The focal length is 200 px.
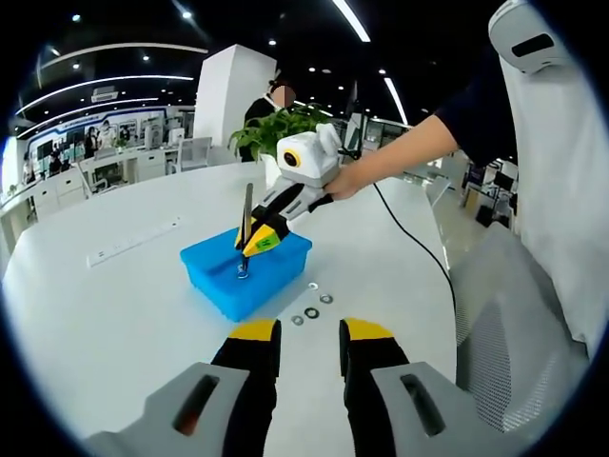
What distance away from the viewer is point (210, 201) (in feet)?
1.805

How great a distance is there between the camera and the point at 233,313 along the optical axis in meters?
0.200

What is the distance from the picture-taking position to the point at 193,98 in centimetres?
416.1

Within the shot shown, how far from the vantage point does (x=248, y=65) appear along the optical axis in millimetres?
2418

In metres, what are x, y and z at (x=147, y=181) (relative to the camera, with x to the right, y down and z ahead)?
(-0.757, -0.224, 0.698)

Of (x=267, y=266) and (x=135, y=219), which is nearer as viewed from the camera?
(x=267, y=266)

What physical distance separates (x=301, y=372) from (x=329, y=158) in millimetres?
257

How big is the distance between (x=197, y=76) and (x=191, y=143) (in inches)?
127.56

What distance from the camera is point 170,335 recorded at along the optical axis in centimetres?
16.7

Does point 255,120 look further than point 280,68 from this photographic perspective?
No

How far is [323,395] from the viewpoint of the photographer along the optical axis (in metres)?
0.144

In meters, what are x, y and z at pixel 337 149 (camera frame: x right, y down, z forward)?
(0.037, -0.103, 0.242)

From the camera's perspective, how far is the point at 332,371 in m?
0.170

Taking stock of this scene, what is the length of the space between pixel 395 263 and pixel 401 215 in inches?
13.99

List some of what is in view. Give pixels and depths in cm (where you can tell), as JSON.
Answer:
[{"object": "grey chair", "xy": [514, 315]}, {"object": "green plant", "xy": [262, 138], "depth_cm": 63.2}, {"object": "black cable", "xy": [411, 236]}]

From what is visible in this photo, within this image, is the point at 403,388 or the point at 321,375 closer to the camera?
the point at 403,388

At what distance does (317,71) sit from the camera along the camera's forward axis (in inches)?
135.38

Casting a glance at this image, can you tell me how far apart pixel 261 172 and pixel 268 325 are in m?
0.978
